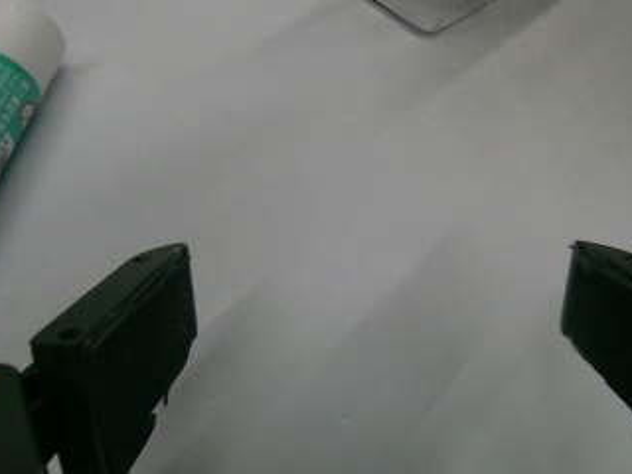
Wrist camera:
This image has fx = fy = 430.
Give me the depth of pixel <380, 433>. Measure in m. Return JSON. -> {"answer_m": 0.107}
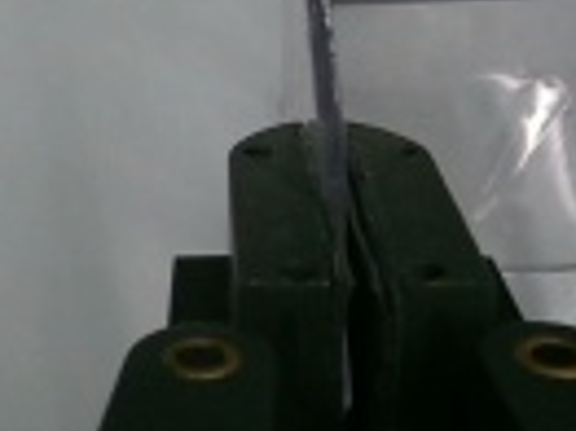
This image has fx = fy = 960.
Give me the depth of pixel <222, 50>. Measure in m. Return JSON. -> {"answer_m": 0.192}
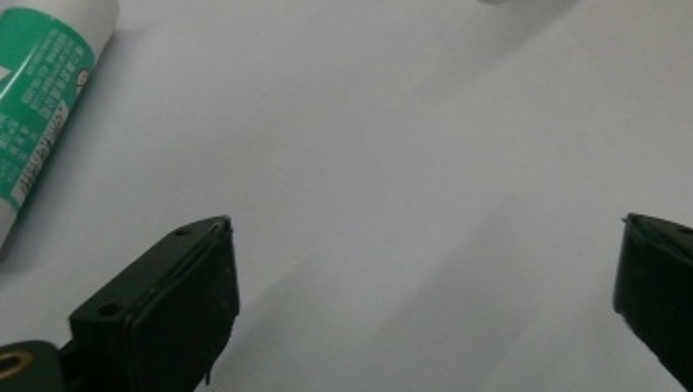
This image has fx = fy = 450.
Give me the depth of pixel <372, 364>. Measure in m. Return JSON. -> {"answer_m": 0.111}
